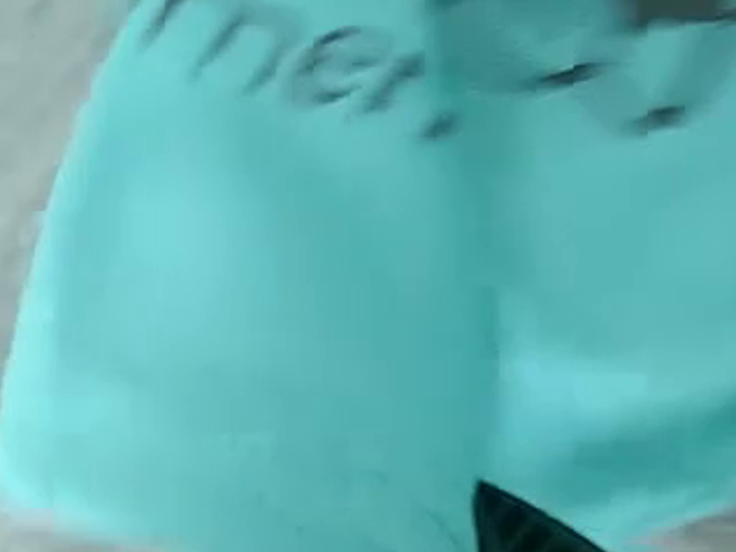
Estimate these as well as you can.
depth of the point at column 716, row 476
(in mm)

approx. 185 millimeters

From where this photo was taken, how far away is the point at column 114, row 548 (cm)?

approx. 21.9 centimeters

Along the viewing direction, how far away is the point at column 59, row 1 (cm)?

approx. 19.1 centimeters

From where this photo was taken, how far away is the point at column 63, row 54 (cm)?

approx. 19.3 centimeters

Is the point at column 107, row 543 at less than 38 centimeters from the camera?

yes

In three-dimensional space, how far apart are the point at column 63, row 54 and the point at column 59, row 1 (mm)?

approx. 9 millimeters

